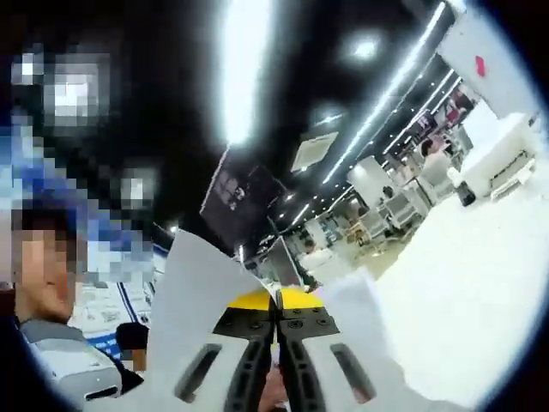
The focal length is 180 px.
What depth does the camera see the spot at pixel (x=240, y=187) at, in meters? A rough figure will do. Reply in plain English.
Its depth is about 0.8 m.
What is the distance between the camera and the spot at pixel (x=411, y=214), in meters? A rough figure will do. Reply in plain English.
2.4 m from the camera.
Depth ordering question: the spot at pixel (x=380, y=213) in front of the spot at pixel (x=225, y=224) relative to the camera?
no
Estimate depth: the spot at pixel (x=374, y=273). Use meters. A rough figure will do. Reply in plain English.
Roughly 2.6 m.
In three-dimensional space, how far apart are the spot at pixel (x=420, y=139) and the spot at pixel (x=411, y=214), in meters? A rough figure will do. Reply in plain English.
Close to 1.2 m.
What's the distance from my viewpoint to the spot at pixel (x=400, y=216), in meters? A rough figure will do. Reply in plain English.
It's 2.5 m away.
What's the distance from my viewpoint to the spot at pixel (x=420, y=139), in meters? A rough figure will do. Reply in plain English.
Roughly 2.0 m.
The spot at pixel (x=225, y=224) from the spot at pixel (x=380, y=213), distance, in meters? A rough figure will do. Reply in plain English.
Best guess: 3.1 m.
